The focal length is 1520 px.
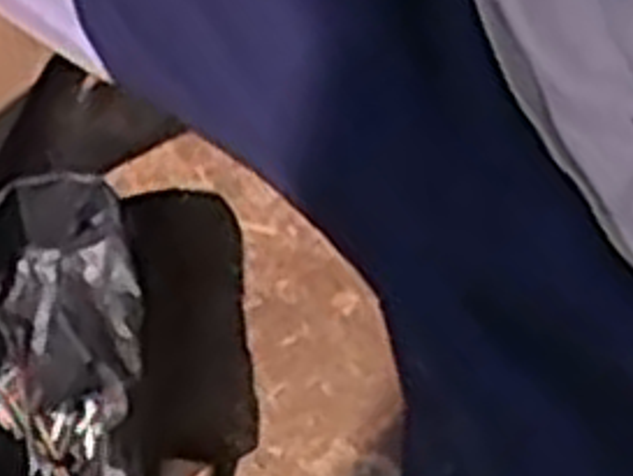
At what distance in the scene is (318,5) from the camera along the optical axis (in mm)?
559

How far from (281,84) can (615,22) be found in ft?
0.398

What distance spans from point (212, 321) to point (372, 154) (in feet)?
1.008

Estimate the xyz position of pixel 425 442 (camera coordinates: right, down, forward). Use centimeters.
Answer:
(3.9, 7.3, 54.0)

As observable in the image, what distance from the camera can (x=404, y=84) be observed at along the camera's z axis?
0.558 metres

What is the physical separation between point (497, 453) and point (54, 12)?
23.3 cm

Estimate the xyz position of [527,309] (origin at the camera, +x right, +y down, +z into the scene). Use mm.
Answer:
(75, 26, 544)

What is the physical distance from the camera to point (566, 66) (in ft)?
1.749

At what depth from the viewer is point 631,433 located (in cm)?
53.1

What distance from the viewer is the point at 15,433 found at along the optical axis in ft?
2.640

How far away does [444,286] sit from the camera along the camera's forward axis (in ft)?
1.790

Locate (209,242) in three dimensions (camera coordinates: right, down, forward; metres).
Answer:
(-0.060, 0.003, 0.852)

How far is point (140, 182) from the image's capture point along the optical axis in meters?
0.861

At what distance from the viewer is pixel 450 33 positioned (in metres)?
0.561

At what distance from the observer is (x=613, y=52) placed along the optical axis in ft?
1.672

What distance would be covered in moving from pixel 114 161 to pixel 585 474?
416 millimetres
